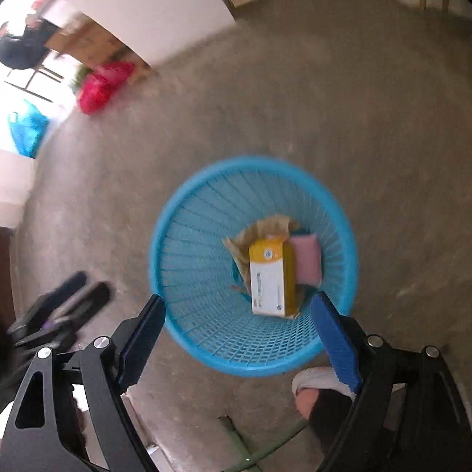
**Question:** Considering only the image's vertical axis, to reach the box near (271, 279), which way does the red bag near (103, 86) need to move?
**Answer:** down

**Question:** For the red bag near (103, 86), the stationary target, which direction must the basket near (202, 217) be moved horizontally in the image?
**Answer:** left

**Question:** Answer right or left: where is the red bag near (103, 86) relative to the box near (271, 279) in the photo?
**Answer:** left

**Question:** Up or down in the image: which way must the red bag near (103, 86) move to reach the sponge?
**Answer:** down

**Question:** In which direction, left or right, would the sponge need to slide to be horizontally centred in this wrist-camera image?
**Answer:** left

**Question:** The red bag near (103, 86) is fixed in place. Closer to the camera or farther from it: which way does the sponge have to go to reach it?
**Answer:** farther

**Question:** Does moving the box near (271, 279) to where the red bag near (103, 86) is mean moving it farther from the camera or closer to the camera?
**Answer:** farther

